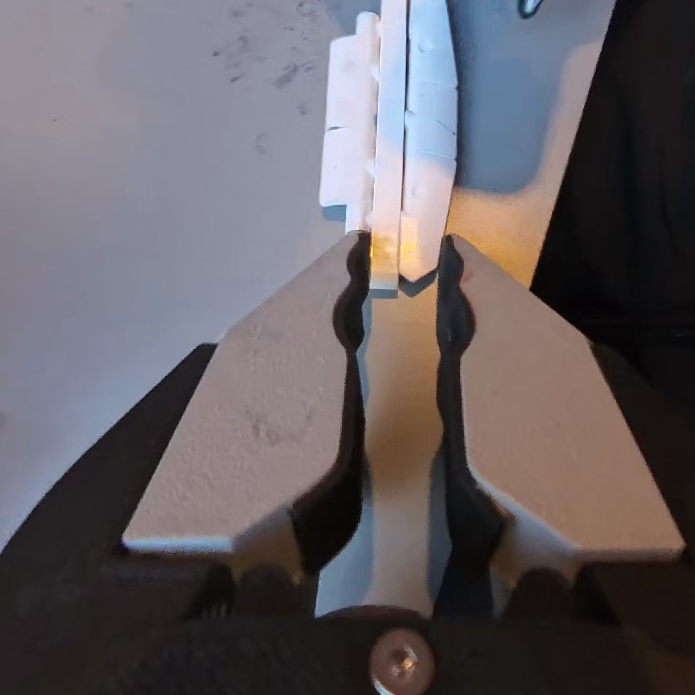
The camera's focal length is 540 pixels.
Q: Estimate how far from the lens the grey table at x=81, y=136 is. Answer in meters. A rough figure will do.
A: 0.17 m from the camera.
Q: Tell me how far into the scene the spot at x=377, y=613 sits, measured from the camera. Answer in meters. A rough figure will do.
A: About 0.14 m from the camera.
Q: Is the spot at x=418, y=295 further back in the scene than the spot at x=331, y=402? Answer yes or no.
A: Yes.
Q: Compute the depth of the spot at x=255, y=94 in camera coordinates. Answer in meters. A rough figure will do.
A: Depth: 0.17 m.
